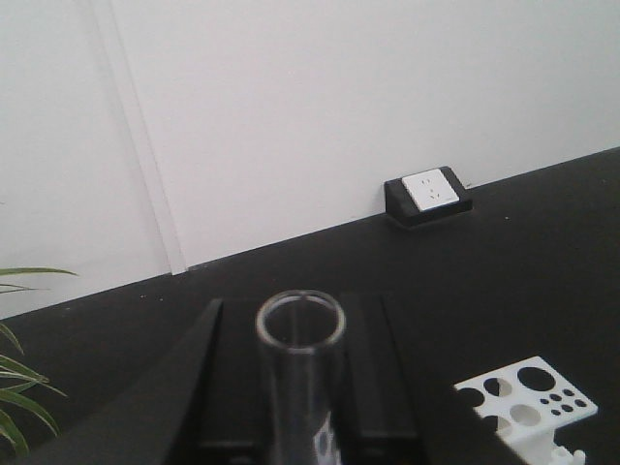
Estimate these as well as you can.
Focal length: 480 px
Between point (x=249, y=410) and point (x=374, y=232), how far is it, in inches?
33.2 in.
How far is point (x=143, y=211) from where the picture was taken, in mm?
827 mm.
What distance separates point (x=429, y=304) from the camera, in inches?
27.4 in.
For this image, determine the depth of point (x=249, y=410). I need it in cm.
8.5 cm.
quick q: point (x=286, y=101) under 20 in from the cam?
No.
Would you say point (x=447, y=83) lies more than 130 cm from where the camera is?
No.
